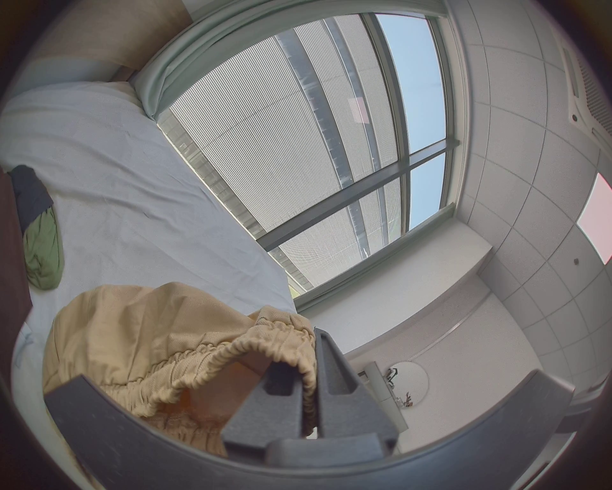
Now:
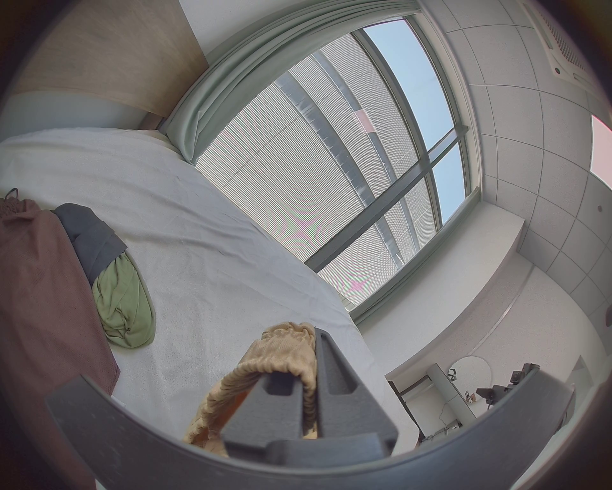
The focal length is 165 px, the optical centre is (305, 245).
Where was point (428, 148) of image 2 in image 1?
[412, 151]
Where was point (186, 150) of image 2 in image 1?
[149, 105]
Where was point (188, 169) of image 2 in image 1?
[146, 125]
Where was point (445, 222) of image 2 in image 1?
[412, 228]
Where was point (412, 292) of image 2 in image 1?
[364, 288]
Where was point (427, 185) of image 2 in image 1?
[401, 186]
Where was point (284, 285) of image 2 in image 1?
[214, 258]
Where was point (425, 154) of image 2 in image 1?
[406, 156]
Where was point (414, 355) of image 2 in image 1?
[354, 349]
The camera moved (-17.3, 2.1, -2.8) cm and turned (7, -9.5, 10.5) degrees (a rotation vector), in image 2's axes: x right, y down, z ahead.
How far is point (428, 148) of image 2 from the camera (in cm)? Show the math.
Same point in image 1: (412, 151)
Lens distortion: too large to triangulate
Depth ≈ 141.4 cm
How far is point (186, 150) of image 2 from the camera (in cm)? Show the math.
Same point in image 1: (149, 105)
Lens distortion: too large to triangulate
Depth ≈ 73.0 cm
